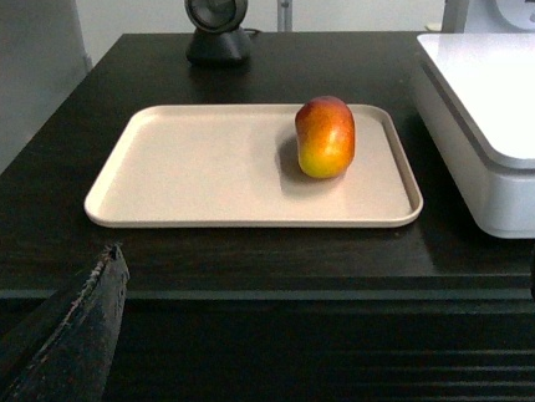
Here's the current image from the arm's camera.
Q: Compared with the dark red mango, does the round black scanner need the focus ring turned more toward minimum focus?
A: No
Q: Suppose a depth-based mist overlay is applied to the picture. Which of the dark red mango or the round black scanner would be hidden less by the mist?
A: The dark red mango
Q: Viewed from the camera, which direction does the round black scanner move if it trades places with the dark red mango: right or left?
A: Right
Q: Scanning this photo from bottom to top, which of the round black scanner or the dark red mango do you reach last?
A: The round black scanner
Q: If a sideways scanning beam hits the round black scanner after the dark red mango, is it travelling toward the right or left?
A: Left
